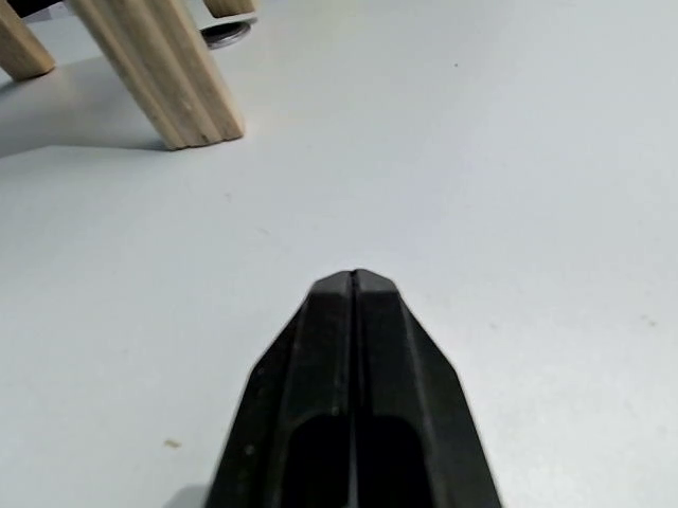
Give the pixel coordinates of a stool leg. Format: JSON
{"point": [168, 75]}

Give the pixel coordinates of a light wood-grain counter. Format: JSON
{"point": null}

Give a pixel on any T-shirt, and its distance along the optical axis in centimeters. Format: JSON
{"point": null, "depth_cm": null}

